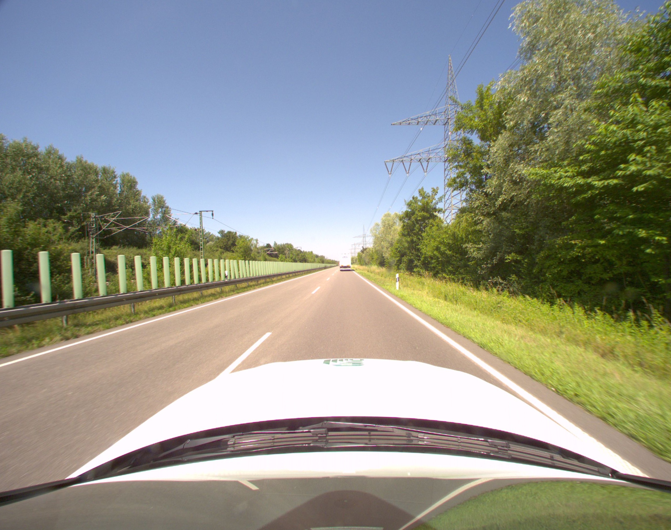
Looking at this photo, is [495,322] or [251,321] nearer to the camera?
[495,322]

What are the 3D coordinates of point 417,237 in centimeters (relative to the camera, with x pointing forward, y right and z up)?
(2434, 753, 253)

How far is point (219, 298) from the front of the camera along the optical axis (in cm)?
1245

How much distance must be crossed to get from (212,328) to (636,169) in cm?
1025

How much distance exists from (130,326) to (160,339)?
2114 millimetres

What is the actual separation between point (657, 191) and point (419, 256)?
782 inches

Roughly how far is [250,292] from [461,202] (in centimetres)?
1263

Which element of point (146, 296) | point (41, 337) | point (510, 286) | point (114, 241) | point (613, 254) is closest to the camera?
point (41, 337)

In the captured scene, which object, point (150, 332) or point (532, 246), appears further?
point (532, 246)

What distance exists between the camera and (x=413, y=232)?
2567 cm

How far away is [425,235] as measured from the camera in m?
21.7

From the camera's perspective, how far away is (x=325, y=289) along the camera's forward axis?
15766 mm

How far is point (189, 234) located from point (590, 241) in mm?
74938

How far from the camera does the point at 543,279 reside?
9448mm

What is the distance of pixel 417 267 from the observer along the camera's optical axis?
26086 mm

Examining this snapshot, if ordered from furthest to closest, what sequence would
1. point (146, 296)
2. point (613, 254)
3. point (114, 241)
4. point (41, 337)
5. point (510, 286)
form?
point (114, 241)
point (510, 286)
point (146, 296)
point (613, 254)
point (41, 337)

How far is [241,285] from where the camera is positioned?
17626mm

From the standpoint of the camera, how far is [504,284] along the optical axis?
1214 cm

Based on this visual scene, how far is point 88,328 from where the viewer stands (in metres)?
6.15

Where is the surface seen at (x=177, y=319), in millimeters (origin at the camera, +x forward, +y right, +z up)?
(7489, -4855, -1645)

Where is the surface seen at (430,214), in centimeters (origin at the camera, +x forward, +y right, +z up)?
(2559, 922, 490)

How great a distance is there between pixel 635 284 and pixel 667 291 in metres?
2.10

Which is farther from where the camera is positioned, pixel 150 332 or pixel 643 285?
pixel 643 285
